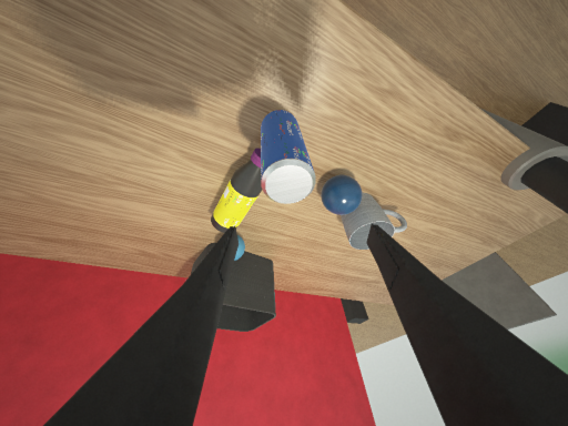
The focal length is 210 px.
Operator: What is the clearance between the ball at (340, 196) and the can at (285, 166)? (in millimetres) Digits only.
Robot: 82
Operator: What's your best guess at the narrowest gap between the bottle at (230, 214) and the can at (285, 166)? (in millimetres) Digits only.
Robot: 8
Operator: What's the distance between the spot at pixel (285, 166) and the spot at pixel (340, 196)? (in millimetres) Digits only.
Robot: 157
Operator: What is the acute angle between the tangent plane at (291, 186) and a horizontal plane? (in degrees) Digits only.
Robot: 0
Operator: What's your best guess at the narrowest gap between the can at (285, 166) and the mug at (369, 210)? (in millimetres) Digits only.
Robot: 155
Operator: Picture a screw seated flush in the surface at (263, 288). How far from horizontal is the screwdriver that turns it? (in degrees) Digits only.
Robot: 0
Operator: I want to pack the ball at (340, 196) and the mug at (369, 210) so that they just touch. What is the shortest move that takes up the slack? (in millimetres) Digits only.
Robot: 8
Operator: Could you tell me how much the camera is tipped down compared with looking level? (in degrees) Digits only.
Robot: 45
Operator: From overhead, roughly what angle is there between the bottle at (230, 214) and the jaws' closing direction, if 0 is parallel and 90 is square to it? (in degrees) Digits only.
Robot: 57
